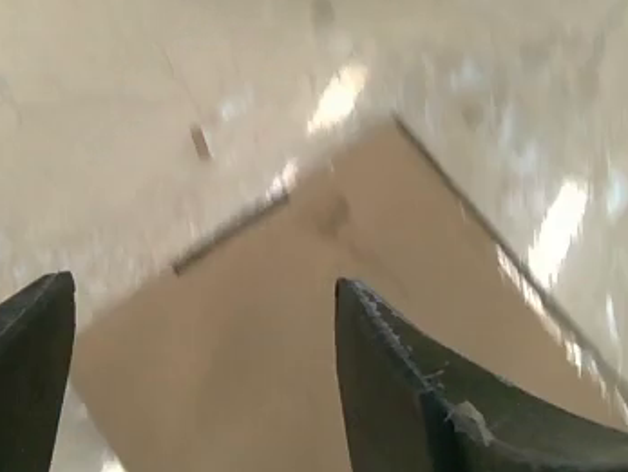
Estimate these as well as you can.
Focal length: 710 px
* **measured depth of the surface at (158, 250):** 14in
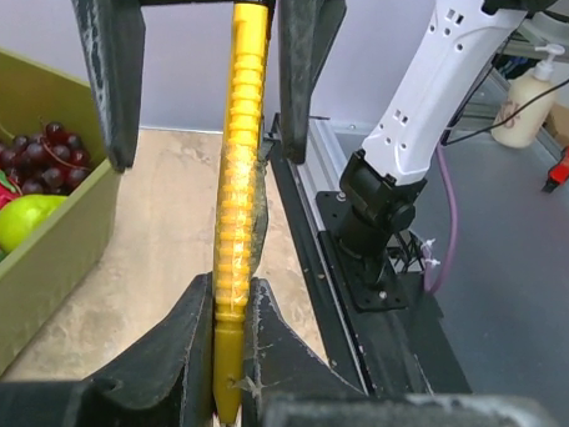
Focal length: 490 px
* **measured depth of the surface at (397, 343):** 22in
